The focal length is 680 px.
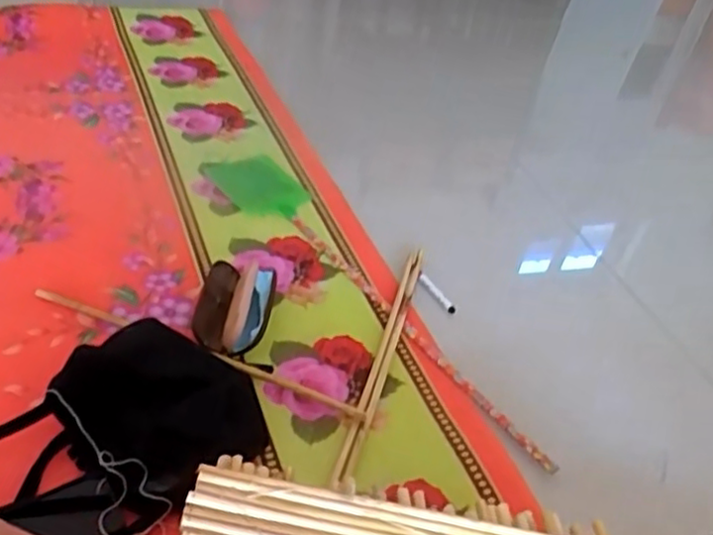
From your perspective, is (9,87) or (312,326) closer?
(312,326)

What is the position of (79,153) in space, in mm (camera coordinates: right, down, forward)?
(-483, -200, 1189)

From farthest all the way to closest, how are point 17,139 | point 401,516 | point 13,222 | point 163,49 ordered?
point 163,49, point 17,139, point 13,222, point 401,516

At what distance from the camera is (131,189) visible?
3.733 ft

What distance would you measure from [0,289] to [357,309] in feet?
1.585

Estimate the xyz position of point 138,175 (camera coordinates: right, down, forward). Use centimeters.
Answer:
(-37.5, -15.7, 116.8)

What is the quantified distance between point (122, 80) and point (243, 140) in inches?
11.46

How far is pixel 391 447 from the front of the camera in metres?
0.833

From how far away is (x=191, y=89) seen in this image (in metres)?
1.405

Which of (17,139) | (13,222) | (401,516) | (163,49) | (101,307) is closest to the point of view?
(401,516)

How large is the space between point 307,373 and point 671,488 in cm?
49.2

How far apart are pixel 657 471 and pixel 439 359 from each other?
0.317 m

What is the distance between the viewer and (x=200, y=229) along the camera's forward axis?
1091 millimetres

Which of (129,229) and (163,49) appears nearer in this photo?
(129,229)

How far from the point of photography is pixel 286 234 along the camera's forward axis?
1119mm

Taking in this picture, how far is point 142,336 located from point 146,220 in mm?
348

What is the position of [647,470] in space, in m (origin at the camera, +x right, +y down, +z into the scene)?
(0.382, 0.266, 0.896)

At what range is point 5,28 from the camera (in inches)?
56.87

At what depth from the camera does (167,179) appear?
3.856 ft

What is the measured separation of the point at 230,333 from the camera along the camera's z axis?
2.883 feet

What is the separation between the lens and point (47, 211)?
3.518 ft

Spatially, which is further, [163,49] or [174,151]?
[163,49]

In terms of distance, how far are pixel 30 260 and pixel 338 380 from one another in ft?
1.556
